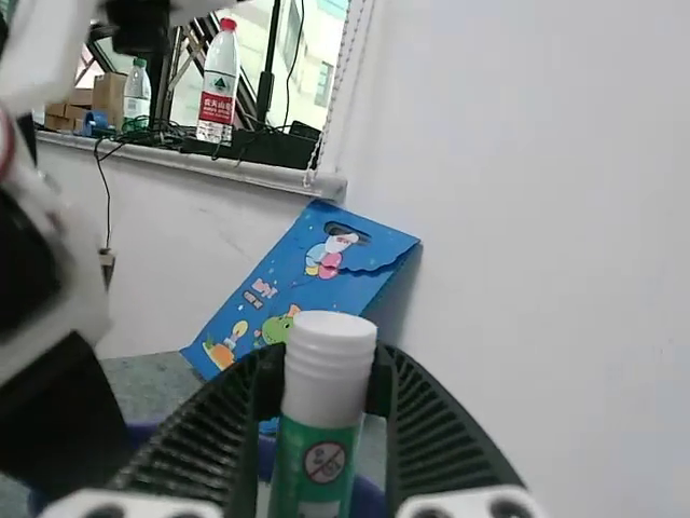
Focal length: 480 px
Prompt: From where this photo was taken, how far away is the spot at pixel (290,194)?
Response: 27.2 inches.

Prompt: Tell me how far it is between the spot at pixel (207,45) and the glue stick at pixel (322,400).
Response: 59.5 inches.

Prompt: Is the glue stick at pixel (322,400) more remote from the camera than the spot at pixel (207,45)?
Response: No.

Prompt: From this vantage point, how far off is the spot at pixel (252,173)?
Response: 27.9 inches.

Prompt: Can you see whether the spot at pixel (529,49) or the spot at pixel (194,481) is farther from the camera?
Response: The spot at pixel (529,49).

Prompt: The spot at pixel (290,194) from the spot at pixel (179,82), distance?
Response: 38.6 inches.

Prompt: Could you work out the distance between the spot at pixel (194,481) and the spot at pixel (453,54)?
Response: 20.3 inches.

